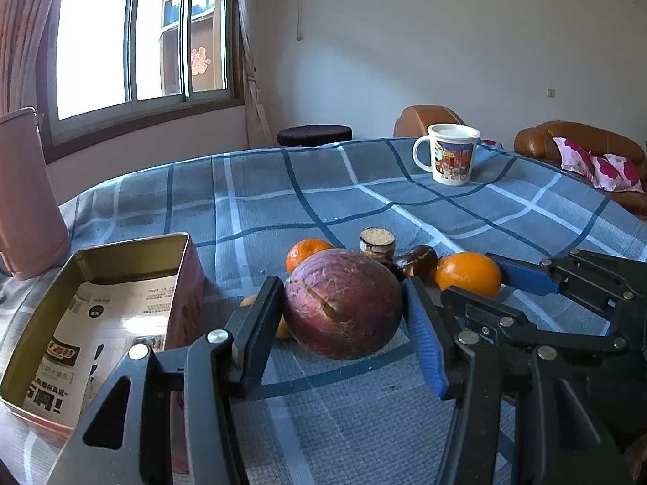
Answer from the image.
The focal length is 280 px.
If the dark stool located at (315, 135) were picked up and set down right beside the large purple fruit located at (342, 302), would it have moved mostly away from the camera or toward the camera?
Toward the camera.
With two side-by-side cameras at this spot, which would have the smaller pixel offset between views: the large purple fruit located at (342, 302) or the dark stool located at (315, 135)?
The dark stool.
